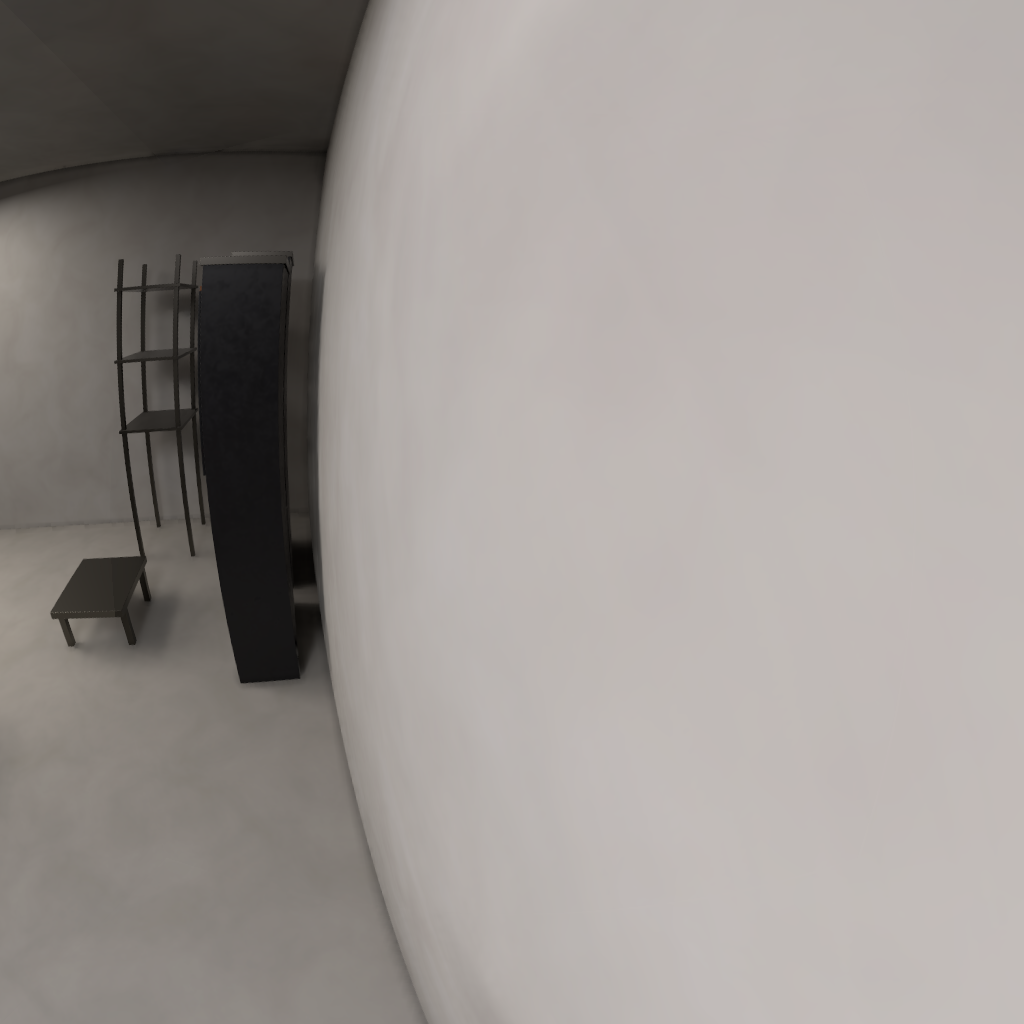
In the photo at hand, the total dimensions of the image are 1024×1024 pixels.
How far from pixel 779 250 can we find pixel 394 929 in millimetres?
1741

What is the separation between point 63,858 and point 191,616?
1.625m

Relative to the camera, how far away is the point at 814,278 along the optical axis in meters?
0.069

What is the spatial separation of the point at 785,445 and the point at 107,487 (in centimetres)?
450.8

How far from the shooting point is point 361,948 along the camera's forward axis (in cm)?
110.0

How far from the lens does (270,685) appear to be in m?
2.132

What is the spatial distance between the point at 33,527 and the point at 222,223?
2935 mm

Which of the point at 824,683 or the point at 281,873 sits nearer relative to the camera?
the point at 824,683

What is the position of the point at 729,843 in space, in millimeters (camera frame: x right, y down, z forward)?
(48, 73, 89)

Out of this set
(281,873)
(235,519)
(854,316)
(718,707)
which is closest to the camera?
(854,316)

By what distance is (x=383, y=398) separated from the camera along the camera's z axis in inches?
17.02

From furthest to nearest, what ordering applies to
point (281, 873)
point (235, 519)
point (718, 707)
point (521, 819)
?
point (235, 519), point (281, 873), point (521, 819), point (718, 707)

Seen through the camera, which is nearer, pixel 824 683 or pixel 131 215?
pixel 824 683

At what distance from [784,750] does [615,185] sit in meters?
0.138

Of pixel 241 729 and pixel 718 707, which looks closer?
pixel 718 707

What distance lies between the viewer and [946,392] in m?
0.051

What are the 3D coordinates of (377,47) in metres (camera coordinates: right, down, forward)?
(-0.247, -0.853, 0.641)

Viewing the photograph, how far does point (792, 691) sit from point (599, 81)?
16.6cm

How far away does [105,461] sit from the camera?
3107mm

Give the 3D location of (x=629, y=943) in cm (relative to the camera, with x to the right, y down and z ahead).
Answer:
(3.8, 13.9, 12.0)

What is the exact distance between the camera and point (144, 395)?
9.746 ft

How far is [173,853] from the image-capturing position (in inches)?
47.91

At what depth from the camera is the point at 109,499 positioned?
322.0 centimetres
